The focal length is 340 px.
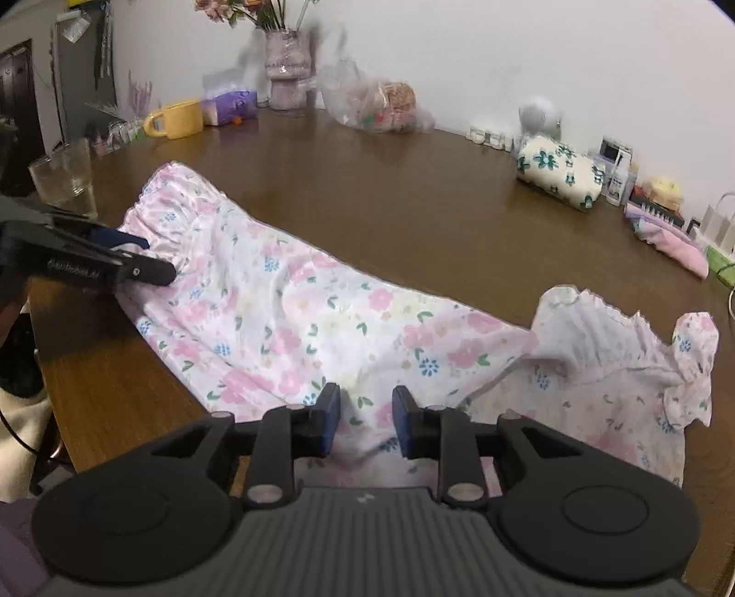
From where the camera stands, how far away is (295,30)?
0.651m

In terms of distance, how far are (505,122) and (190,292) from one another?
0.652 meters

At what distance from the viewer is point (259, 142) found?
0.531m

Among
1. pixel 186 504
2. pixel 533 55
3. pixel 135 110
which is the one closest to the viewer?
pixel 186 504

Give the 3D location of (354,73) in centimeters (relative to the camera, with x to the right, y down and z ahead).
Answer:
(-2.7, -45.4, 52.6)

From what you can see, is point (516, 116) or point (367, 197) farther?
point (516, 116)

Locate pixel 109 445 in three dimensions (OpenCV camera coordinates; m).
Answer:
(-0.142, 0.071, 0.138)

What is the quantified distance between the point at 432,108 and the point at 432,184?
1.322 ft

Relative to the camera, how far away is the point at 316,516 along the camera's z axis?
5.1 cm

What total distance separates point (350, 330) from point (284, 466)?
10.1 centimetres

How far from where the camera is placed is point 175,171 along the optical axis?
270 mm

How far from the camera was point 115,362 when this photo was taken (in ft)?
0.587

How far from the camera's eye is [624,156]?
0.393m

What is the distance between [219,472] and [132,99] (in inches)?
110.51

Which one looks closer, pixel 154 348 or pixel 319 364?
pixel 319 364

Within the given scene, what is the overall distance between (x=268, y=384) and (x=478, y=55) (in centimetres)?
71.8

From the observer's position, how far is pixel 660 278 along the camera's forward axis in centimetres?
28.5

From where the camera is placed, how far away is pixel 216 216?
24.2 cm

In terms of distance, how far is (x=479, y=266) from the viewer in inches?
10.56

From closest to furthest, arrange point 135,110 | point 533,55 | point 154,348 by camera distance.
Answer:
point 154,348
point 533,55
point 135,110

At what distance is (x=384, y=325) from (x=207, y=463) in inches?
4.33

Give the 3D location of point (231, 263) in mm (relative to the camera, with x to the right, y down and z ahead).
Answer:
(-91, -34, 212)

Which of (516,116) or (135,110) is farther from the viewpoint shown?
(135,110)
